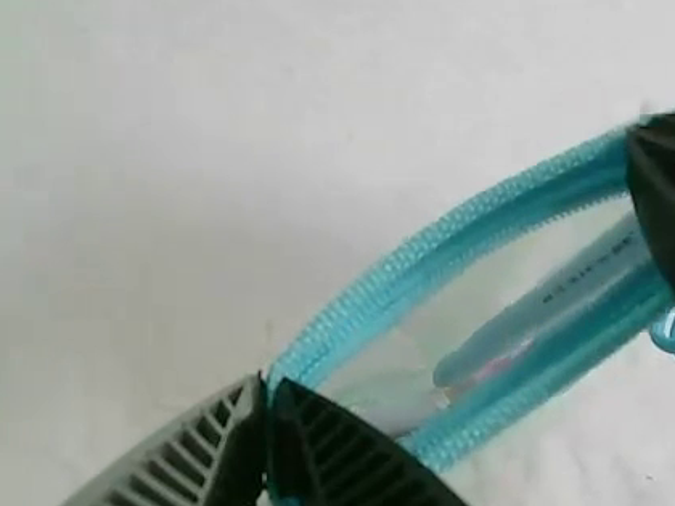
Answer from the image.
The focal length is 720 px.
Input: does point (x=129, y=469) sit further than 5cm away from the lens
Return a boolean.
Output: true
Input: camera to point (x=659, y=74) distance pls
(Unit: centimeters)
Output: 38.3
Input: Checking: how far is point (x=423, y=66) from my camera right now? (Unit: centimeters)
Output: 38.2
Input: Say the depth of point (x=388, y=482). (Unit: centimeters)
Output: 10.0
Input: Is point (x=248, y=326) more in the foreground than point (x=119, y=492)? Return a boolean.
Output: false
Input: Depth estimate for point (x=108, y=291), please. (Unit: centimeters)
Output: 33.6
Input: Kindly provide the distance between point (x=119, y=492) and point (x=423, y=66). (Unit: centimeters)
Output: 32.1
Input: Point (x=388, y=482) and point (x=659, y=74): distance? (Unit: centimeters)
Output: 34.7
